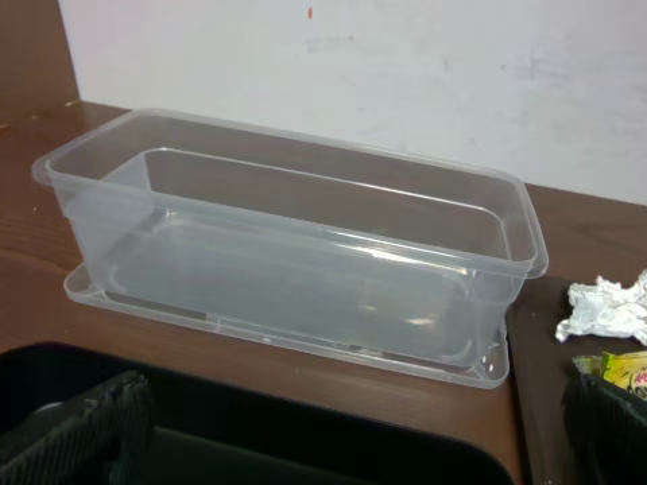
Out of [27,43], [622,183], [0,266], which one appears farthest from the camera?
[27,43]

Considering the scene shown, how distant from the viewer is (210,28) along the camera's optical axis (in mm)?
588

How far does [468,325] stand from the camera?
0.269m

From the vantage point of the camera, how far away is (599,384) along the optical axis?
81 millimetres

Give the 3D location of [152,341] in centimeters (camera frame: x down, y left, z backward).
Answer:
(6.7, 11.5, -30.6)

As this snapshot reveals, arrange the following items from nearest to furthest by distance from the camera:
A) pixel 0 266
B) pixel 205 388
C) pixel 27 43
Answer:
pixel 205 388, pixel 0 266, pixel 27 43

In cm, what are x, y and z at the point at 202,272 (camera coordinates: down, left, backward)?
(2.0, 7.9, -29.7)

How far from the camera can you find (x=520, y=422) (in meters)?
0.262

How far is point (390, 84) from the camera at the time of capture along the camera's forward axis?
56.2cm

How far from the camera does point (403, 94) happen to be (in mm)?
564

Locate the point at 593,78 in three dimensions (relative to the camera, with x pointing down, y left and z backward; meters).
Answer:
(-0.195, -0.322, -0.492)

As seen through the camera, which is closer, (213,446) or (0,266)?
(213,446)

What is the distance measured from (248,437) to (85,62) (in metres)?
0.641

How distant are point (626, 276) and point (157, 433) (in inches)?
16.67

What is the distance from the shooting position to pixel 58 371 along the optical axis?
254 mm

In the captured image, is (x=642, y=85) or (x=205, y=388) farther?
(x=642, y=85)

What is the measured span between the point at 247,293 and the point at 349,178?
13.6cm

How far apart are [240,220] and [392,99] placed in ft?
1.265

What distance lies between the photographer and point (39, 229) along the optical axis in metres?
0.408

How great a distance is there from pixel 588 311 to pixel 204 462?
0.964ft

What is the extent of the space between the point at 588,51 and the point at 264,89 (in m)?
0.409

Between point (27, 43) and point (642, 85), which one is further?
point (27, 43)

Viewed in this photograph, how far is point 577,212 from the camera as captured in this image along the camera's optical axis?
1.660 ft
